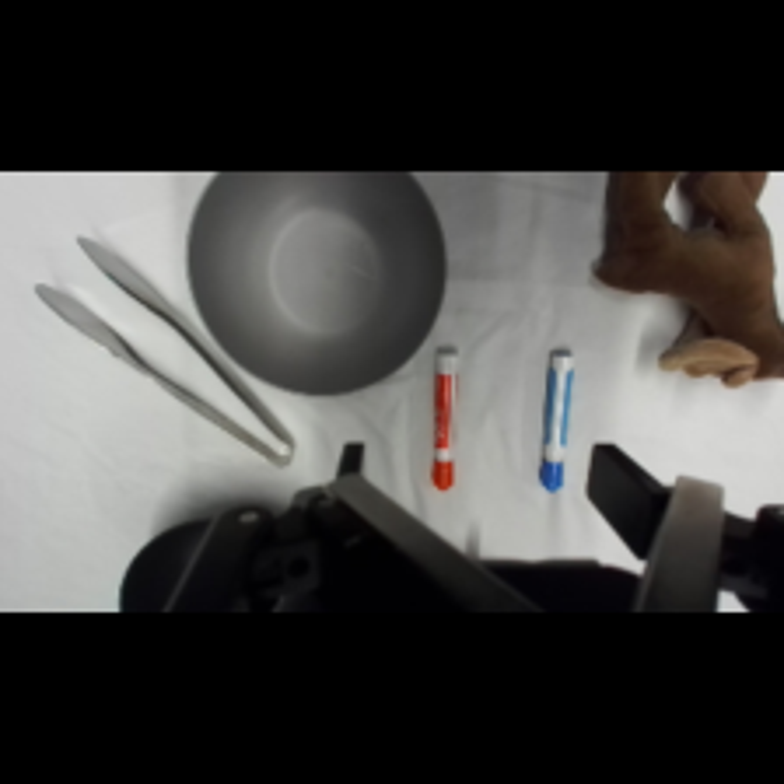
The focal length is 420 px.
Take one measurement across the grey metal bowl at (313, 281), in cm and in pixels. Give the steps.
Physical size: about 18.3 cm
Opposite edges: (194, 283), (442, 283)
Size in the image = 442 - 194 = 248 px
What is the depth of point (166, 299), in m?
0.350
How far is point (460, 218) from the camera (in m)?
0.342
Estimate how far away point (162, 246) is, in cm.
34.1
